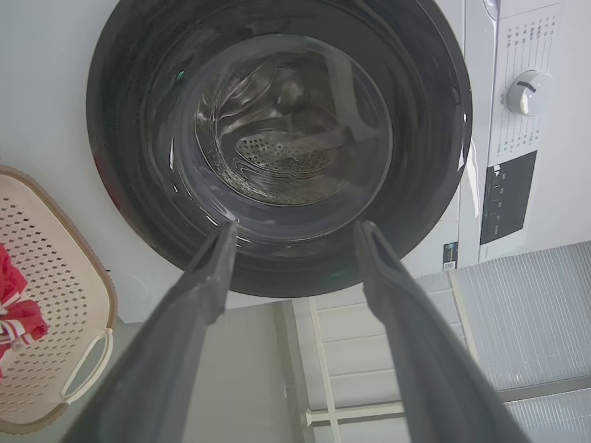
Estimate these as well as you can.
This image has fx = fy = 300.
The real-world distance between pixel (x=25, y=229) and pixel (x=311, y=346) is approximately one thousand five hundred fifteen millimetres.
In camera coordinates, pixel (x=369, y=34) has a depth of three hundred twenty-nine millimetres.
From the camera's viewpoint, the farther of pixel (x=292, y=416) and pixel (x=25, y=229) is pixel (x=292, y=416).
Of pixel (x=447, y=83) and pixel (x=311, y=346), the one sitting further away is pixel (x=311, y=346).
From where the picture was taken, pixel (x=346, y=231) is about four hundred eighty-two millimetres away.
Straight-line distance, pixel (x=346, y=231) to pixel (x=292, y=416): one thousand five hundred twenty-nine millimetres.
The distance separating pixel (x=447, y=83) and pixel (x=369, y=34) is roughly one hundred seven millimetres.
